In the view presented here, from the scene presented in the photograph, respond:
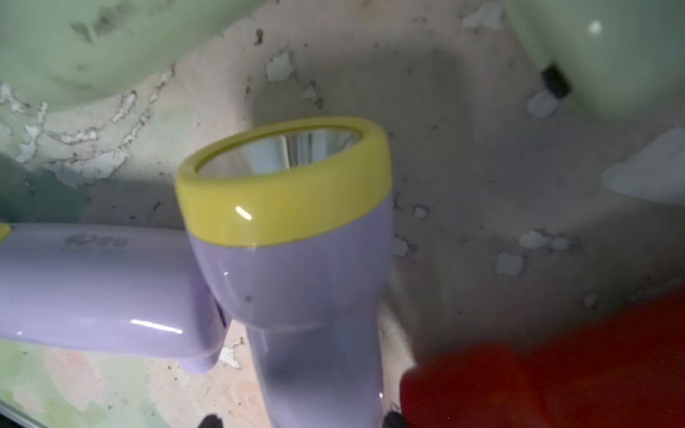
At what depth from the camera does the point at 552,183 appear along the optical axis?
0.098 metres

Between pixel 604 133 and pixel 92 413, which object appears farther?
pixel 92 413

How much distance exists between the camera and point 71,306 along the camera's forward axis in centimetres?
8.8

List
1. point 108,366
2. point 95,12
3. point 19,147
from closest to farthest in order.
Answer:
1. point 95,12
2. point 19,147
3. point 108,366

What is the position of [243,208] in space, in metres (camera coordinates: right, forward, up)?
(-0.018, 0.059, 0.001)

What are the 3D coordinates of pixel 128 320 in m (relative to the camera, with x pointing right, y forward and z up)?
(-0.059, 0.088, -0.028)

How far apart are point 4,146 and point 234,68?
0.093m

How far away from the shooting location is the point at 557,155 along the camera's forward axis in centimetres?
9.5

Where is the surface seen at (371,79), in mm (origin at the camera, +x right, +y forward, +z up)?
(7, 91, 32)

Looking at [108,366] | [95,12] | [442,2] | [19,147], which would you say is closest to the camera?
[95,12]

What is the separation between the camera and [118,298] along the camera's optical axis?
0.283 ft

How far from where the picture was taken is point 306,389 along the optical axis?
0.081m

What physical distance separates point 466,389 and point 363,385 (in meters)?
0.028

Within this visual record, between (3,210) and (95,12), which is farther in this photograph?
(3,210)

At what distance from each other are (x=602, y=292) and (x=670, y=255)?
0.017m

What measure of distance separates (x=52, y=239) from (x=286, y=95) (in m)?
0.081

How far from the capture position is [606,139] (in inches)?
3.66

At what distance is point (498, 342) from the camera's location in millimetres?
117

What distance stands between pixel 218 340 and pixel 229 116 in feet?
0.195

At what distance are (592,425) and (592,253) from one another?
41 mm

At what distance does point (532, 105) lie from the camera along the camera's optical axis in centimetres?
9.1

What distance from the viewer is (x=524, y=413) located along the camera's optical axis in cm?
8.7

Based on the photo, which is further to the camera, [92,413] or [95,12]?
[92,413]
